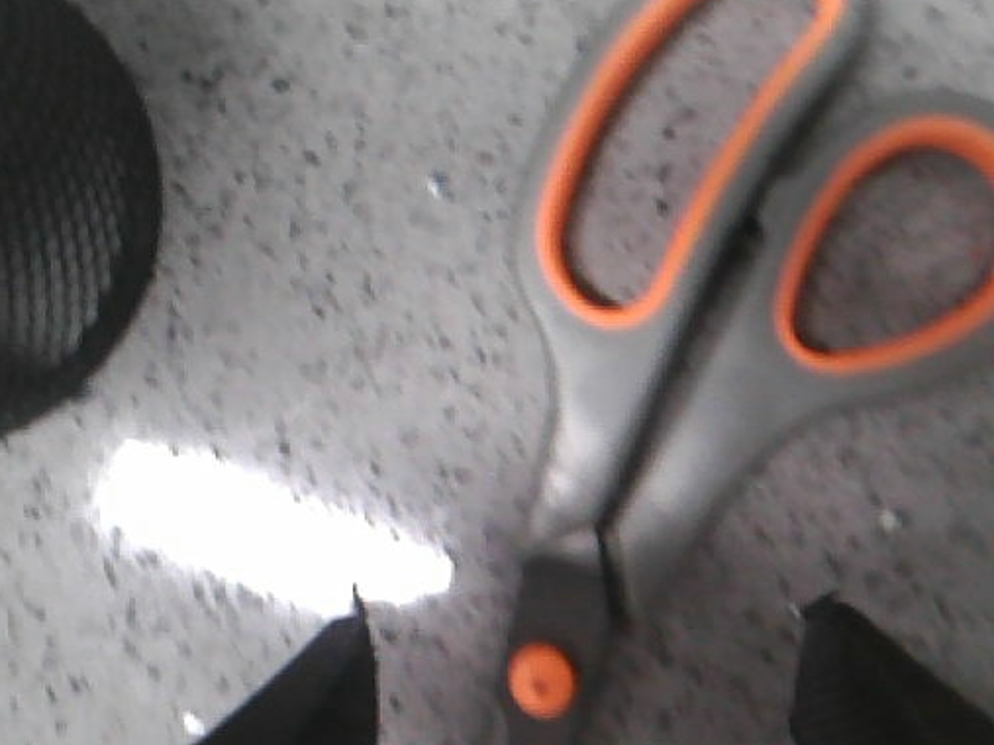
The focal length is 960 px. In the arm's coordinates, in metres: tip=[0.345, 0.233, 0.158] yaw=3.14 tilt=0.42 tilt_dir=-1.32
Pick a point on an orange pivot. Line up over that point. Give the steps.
Orange pivot: at (542, 677)
Spot straight below the gripper: (622, 634)
Offset right in the image ≈ -0.013 m
Offset up in the image ≈ -0.006 m
Image right, in the arm's axes = (cos(yaw), sin(yaw)) = (cos(3.14), sin(3.14)) = (-1.000, 0.002)
Image up, in the arm's axes = (-sin(yaw), cos(yaw)) = (-0.002, -1.000)
Move = offset right · image right + offset up · image up = -0.013 · (-1.000, 0.002) + (-0.006) · (-0.002, -1.000) = (0.013, 0.006) m
Target = tip + move = (0.345, 0.233) + (0.013, 0.006) = (0.358, 0.239) m
Distance to move = √(0.013² + 0.006²) = 0.014 m
Lined up before the move (within 0.02 m)? 0.014 < 0.02, so yes
